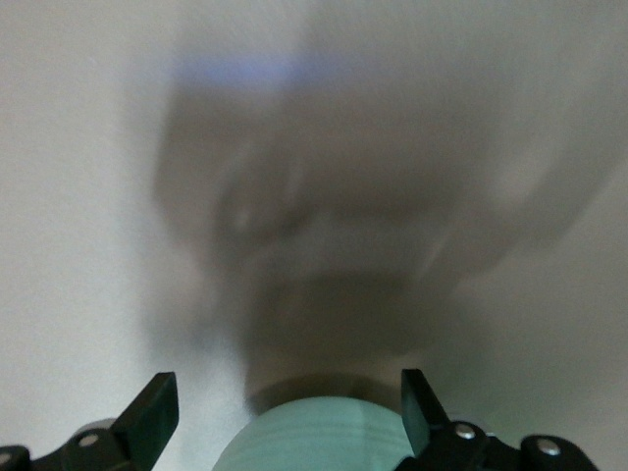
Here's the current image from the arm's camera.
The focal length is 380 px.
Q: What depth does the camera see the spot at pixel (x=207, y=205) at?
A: 151 millimeters
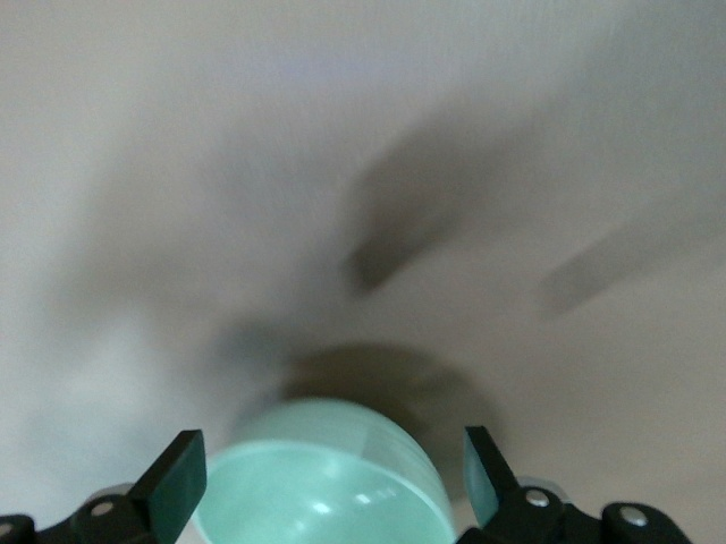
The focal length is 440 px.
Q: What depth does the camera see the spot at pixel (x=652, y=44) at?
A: 150 millimeters
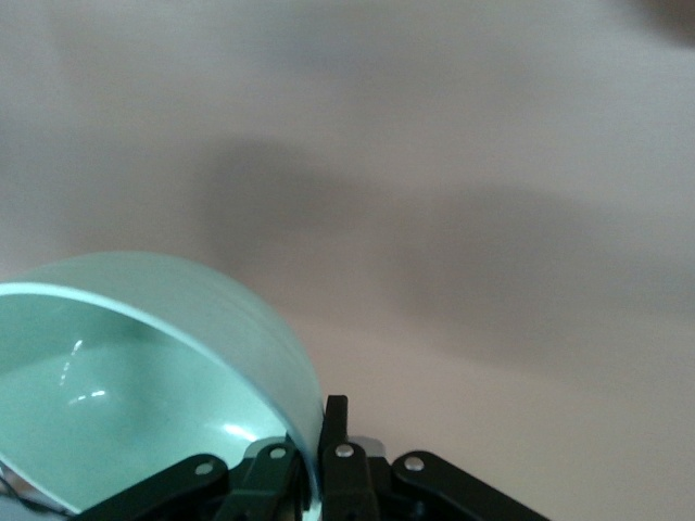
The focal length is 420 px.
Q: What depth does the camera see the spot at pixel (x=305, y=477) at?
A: 126 millimeters
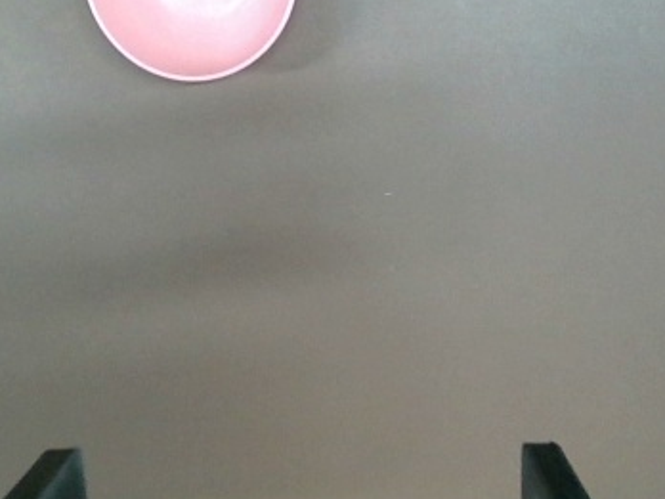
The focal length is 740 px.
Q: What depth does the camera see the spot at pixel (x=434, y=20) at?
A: 499 millimeters
